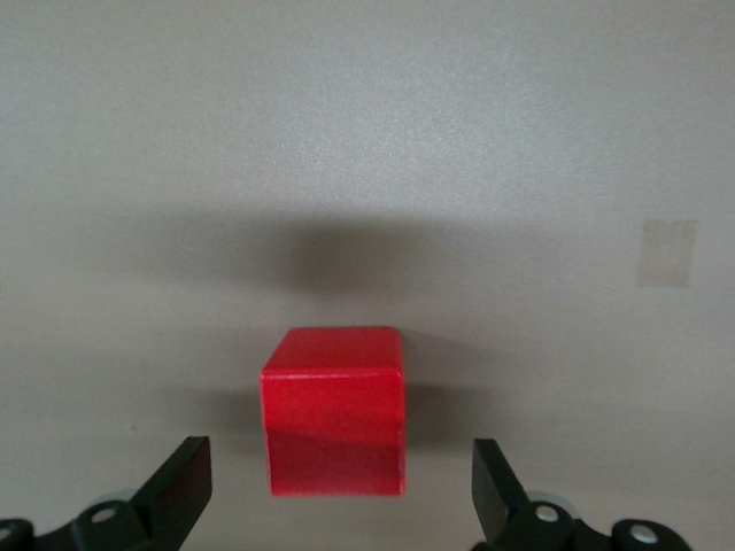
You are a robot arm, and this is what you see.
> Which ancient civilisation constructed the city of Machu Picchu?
The Inca
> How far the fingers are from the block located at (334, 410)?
Roughly 0.9 inches
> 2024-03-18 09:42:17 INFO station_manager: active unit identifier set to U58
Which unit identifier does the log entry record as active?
U58
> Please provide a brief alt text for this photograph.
Red block between two black gripper fingers
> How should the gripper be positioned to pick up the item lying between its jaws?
Centred, with jaws on opposite sides
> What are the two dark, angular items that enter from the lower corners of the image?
Gripper fingers
